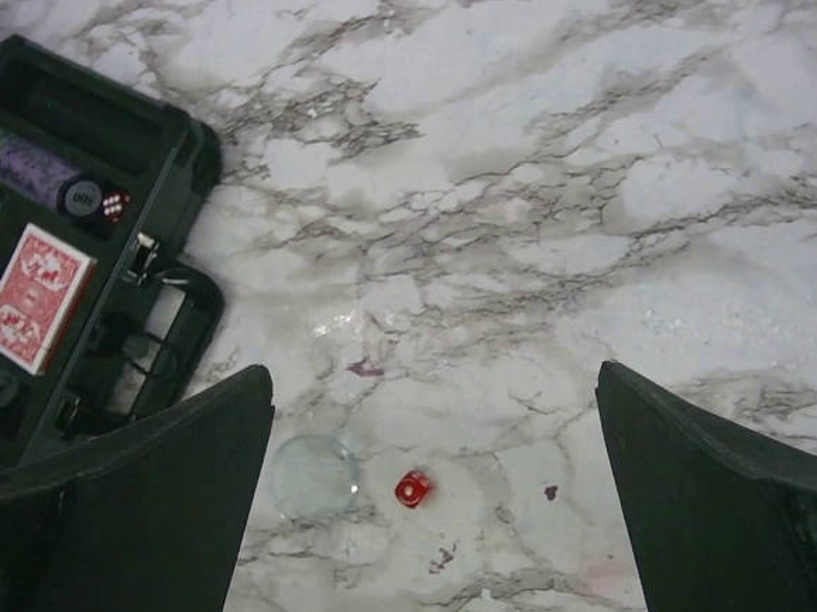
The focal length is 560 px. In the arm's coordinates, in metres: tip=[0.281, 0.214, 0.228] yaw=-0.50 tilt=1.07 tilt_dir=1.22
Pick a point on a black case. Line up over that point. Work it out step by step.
Black case: at (115, 133)
Where the gripper would land: (537, 393)
Error right in the image ≈ -0.312 m
Error up in the image ≈ 0.204 m
Image right, in the arm's axes = (cos(yaw), sin(yaw)) = (cos(-0.50), sin(-0.50)) = (0.878, -0.479)
Image up, in the arm's axes = (-sin(yaw), cos(yaw)) = (0.479, 0.878)
Move = error right · image right + error up · image up = -0.312 · (0.878, -0.479) + 0.204 · (0.479, 0.878) = (-0.176, 0.329) m
Target = tip + move = (0.281, 0.214) + (-0.176, 0.329) = (0.105, 0.543) m
Length of the move = √((-0.176)² + 0.329²) = 0.373 m
Lined up before the move (within 0.02 m)? 0.373 ≥ 0.02, so no
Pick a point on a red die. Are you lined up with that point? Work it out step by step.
Red die: at (415, 485)
Where the gripper would land: (537, 393)
Error right in the image ≈ -0.077 m
Error up in the image ≈ -0.056 m
Image right, in the arm's axes = (cos(yaw), sin(yaw)) = (cos(-0.50), sin(-0.50)) = (0.878, -0.479)
Image up, in the arm's axes = (-sin(yaw), cos(yaw)) = (0.479, 0.878)
Move = error right · image right + error up · image up = -0.077 · (0.878, -0.479) + (-0.056) · (0.479, 0.878) = (-0.094, -0.012) m
Target = tip + move = (0.281, 0.214) + (-0.094, -0.012) = (0.187, 0.202) m
Length of the move = √((-0.094)² + (-0.012)²) = 0.095 m
Lined up (within 0.02 m)? 0.095 ≥ 0.02, so no
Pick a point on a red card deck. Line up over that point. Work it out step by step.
Red card deck: at (48, 271)
Where the gripper would land: (537, 393)
Error right in the image ≈ -0.330 m
Error up in the image ≈ 0.090 m
Image right, in the arm's axes = (cos(yaw), sin(yaw)) = (cos(-0.50), sin(-0.50)) = (0.878, -0.479)
Image up, in the arm's axes = (-sin(yaw), cos(yaw)) = (0.479, 0.878)
Move = error right · image right + error up · image up = -0.330 · (0.878, -0.479) + 0.090 · (0.479, 0.878) = (-0.247, 0.237) m
Target = tip + move = (0.281, 0.214) + (-0.247, 0.237) = (0.034, 0.451) m
Length of the move = √((-0.247)² + 0.237²) = 0.342 m
Lined up before the move (within 0.02 m)? 0.342 ≥ 0.02, so no
